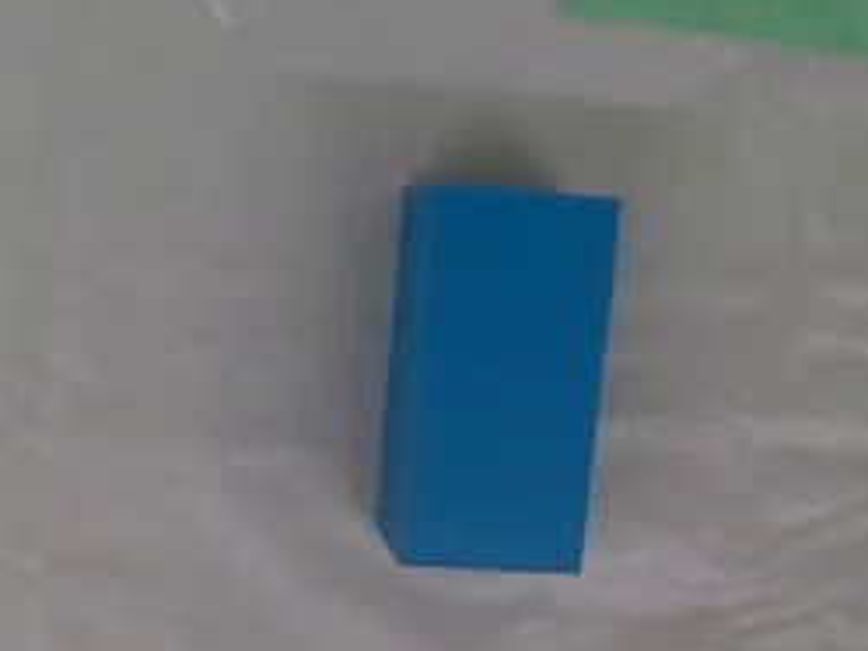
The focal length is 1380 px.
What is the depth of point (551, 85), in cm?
30.9
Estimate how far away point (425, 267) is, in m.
0.286
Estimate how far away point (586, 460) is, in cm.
29.3
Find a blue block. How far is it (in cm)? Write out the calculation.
Position in the image: (505, 267)
Edge pixels: (479, 567), (513, 191)
Apparent size = sqrt((513 - 479)**2 + (567 - 191)**2) = 378 px
Real size ~ 7.9 cm
Distance = focal length * real size / apparent size = 1380 * 7.9 / 378 = 28.8 cm
